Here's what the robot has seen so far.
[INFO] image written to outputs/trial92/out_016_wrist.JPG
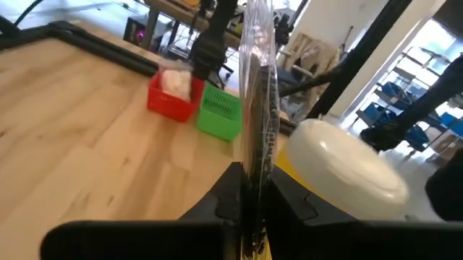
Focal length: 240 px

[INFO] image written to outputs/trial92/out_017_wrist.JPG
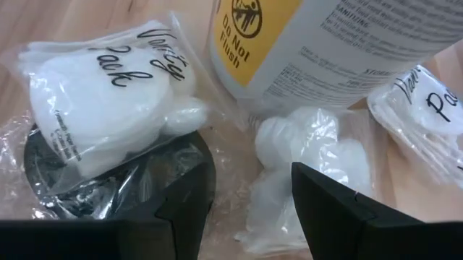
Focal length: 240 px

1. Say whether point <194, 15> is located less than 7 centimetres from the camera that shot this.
no
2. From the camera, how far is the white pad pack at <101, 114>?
about 9.6 centimetres
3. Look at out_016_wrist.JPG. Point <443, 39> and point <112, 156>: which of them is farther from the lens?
point <443, 39>
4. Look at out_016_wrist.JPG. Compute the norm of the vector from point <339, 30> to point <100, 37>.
about 432.2 centimetres
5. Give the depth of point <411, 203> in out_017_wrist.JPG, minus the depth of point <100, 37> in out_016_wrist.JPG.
-48.1 centimetres
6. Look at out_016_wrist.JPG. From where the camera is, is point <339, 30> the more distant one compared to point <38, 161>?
yes
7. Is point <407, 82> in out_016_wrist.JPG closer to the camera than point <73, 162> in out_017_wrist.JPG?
no
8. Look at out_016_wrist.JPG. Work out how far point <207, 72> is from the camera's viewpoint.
about 62.3 centimetres
